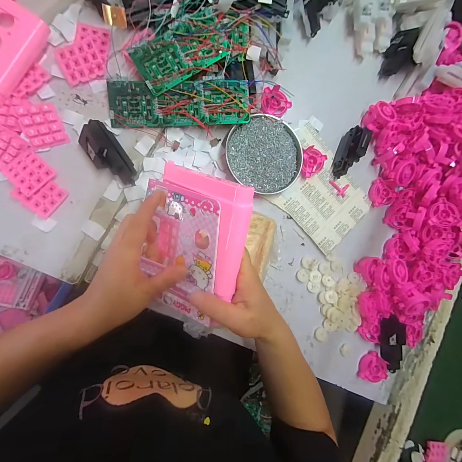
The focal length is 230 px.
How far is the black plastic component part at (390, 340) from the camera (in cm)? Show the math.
Opposite edges: (393, 315), (390, 372)
True size ≈ 10.6 cm
Size in the image = √((393 - 390)² + (372 - 315)²) = 57 px
Distance from the camera = focal length · true size / size in the image = 230 · 10.6 / 57 = 42.8 cm
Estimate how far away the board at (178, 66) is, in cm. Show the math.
Opposite edges: (144, 81), (223, 37)
True size ≈ 14.1 cm
Size in the image = √((223 - 144)² + (81 - 37)²) = 90 px
Distance from the camera = focal length · true size / size in the image = 230 · 14.1 / 90 = 36.0 cm
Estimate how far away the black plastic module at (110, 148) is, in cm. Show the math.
Opposite edges: (88, 121), (133, 185)
True size ≈ 11.5 cm
Size in the image = √((133 - 88)² + (185 - 121)²) = 78 px
Distance from the camera = focal length · true size / size in the image = 230 · 11.5 / 78 = 33.9 cm
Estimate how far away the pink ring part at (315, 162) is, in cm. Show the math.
Opposite edges: (310, 145), (310, 177)
True size ≈ 5.9 cm
Size in the image = 177 - 145 = 32 px
Distance from the camera = focal length · true size / size in the image = 230 · 5.9 / 32 = 42.4 cm
